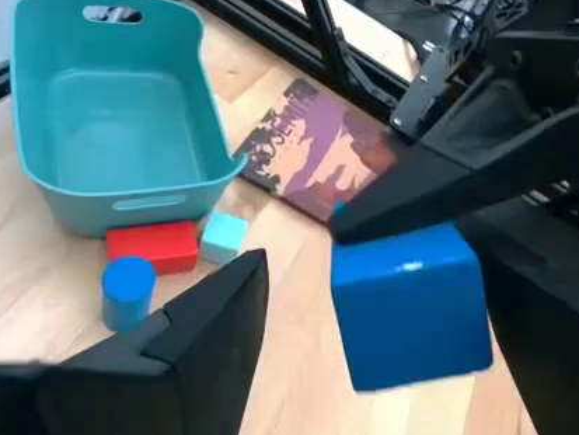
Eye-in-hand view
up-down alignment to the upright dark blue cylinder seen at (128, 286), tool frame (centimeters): down 9.6
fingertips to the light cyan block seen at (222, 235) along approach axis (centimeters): 21.8
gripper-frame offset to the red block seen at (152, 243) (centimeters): left 13.7, down 8.8, forward 19.5
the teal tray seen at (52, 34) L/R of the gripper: left
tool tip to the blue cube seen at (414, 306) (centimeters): 2.0
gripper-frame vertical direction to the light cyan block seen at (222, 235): down
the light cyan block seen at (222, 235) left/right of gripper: left
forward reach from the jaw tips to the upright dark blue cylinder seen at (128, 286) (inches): 5.9
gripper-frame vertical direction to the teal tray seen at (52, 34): up
